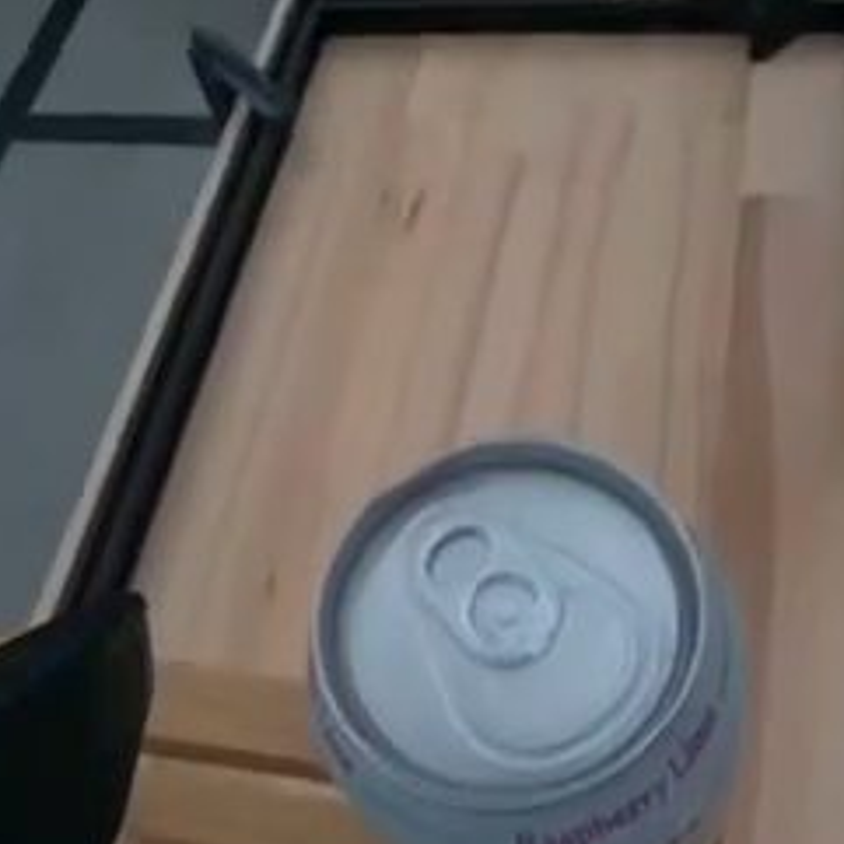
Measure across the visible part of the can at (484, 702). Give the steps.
Actual size ≈ 5.9 cm
Endpoints: (313, 702), (744, 702)
Apparent size = 744 − 313 = 431 px
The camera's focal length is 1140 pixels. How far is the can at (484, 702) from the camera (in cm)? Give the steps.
Depth = focal length × actual size / apparent size = 1140 × 5.9 / 431 = 15.6 cm
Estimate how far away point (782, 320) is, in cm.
51.9
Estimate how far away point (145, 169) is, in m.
1.886
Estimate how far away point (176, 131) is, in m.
1.927
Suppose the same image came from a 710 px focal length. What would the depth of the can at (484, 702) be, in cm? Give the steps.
Depth = focal length × actual size / apparent size = 710 × 5.9 / 431 = 9.7 cm
